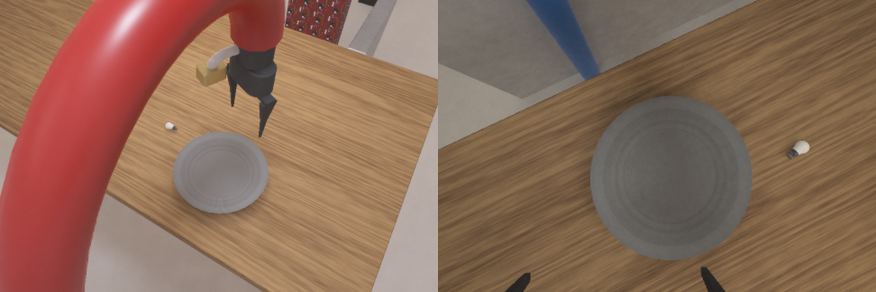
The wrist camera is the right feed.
1. sideways move needed to align with the bulb near (797, 149)? (Unit: mm) Count right as positive.
251
2. To get the bulb near (797, 149) straight ahead of the gripper, up or down in its camera view?
up
3. What's the z-distance of the bulb near (797, 149) from the camera? (Unit: mm)
381
